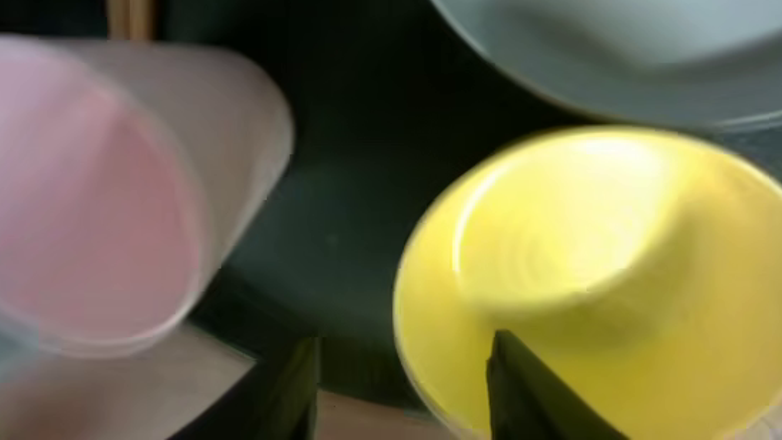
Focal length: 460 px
Identify whether the yellow bowl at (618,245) is left or right of the gripper in the image. -> Right
Determine the axial distance between the fingertips and the yellow bowl. -> Approx. 73 millimeters
